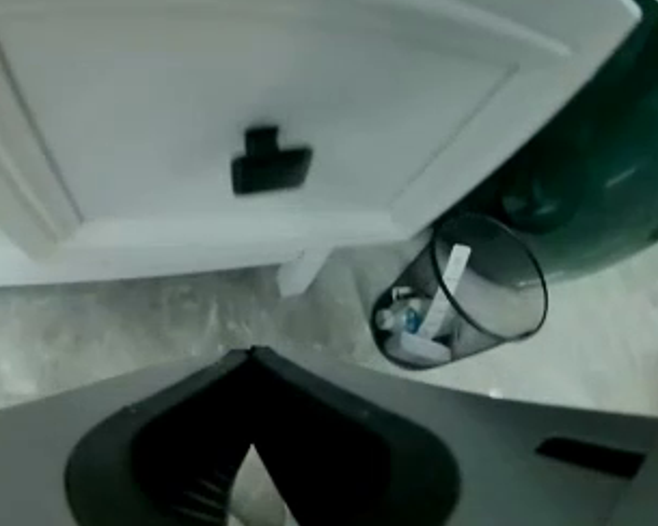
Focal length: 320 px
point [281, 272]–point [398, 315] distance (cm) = 24
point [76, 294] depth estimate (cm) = 48
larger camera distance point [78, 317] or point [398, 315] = point [398, 315]
